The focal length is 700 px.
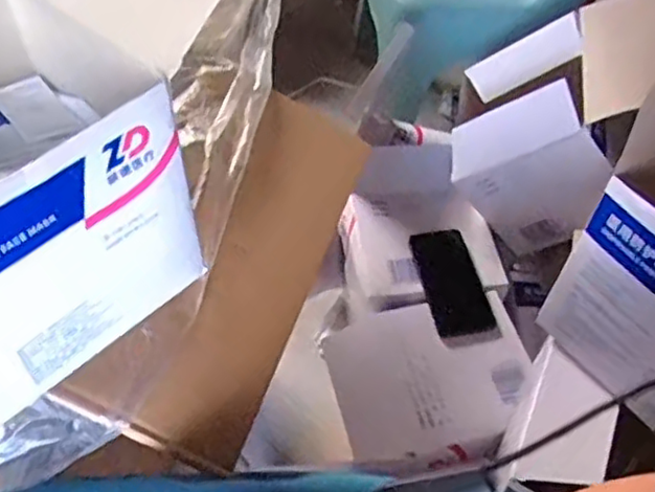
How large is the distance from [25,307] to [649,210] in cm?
45.1

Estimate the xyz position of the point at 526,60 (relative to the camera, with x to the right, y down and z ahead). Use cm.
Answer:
(31.4, -29.3, 109.8)

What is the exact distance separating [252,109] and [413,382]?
1.276 feet

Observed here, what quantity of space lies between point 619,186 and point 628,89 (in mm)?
720

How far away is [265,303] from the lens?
64.7 cm

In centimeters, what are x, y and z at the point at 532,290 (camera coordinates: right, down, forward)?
(30.1, 6.5, 102.4)

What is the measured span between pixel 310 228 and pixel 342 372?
254 mm

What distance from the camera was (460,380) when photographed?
0.856 m

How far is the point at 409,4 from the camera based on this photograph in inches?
52.36

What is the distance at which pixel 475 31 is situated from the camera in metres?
1.322

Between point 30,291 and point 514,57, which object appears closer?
point 30,291

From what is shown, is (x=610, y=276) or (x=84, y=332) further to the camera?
(x=610, y=276)

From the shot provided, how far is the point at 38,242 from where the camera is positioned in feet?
1.338

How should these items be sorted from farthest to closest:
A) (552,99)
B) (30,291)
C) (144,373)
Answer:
(552,99) → (144,373) → (30,291)

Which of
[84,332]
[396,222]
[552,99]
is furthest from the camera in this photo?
[396,222]

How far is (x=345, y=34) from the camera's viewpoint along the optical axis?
1785 mm

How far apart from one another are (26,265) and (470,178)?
2.330 feet

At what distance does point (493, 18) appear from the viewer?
1.278 metres

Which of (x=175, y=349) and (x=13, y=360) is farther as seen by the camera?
(x=175, y=349)

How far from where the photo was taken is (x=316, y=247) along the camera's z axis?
70.8 cm

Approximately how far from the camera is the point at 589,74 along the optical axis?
4.025ft

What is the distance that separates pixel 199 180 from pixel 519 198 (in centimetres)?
52.4

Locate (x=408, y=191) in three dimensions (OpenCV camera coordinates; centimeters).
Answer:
(12.0, -8.1, 102.9)
